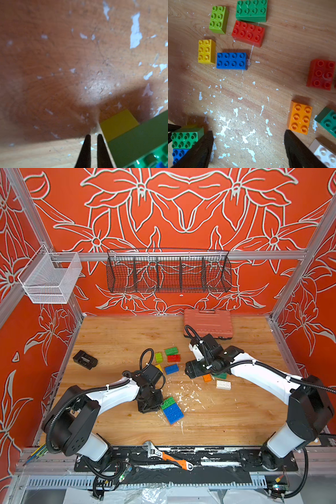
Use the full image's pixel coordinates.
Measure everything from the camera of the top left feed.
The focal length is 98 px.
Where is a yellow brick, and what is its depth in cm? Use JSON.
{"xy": [118, 125], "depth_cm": 9.2}
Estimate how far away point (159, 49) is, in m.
0.079
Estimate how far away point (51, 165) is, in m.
0.107
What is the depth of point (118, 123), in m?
0.093
